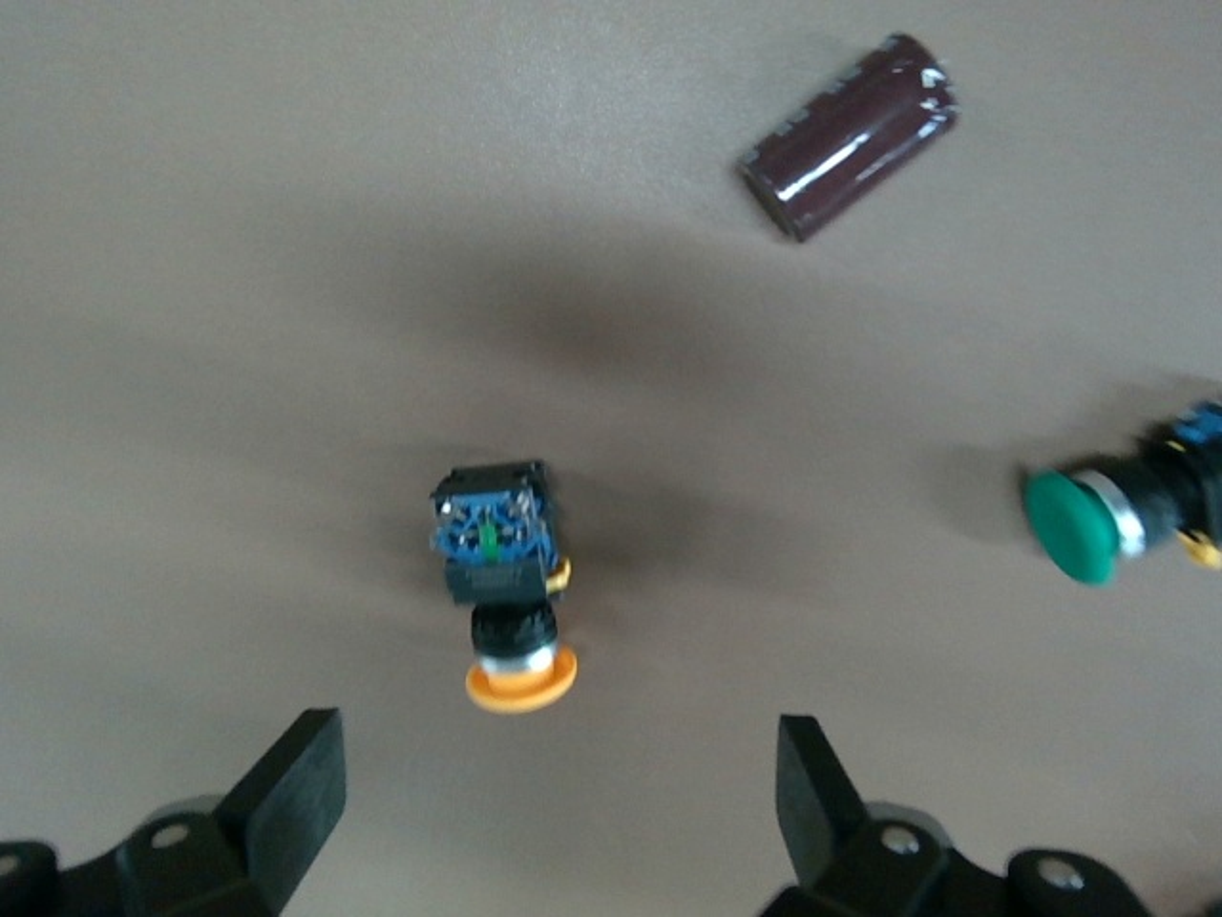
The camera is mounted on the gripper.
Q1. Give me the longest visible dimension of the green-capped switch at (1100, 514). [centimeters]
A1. around 3.8 cm

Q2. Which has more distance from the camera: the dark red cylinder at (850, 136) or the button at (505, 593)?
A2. the button

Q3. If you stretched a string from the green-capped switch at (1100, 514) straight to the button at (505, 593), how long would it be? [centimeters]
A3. around 18.7 cm

